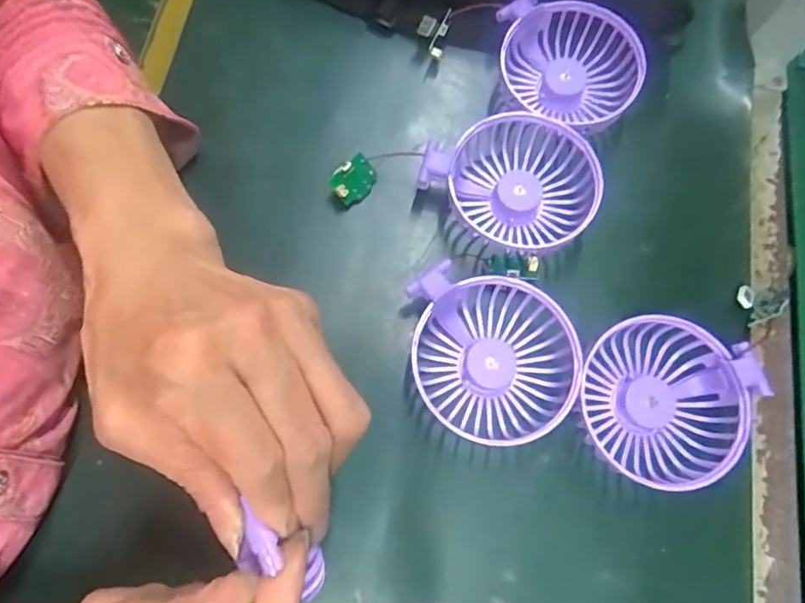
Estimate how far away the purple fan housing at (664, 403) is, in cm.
32.3
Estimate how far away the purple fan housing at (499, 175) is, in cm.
36.4
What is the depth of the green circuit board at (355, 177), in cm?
36.5
